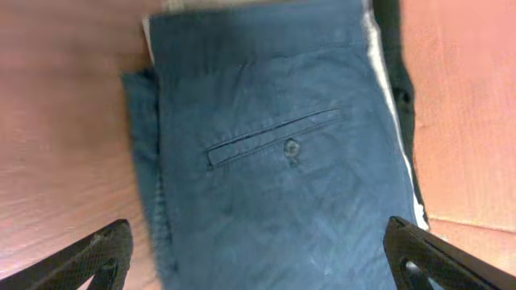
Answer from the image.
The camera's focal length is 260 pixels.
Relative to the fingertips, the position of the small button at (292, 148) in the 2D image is higher.
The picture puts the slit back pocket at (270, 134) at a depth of 217 mm.
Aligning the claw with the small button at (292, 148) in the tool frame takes 31 mm right and 27 mm down.
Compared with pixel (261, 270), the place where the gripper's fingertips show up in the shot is higher.
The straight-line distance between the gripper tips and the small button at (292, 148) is 139 mm.
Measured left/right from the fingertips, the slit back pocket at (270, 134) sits 11 mm right.
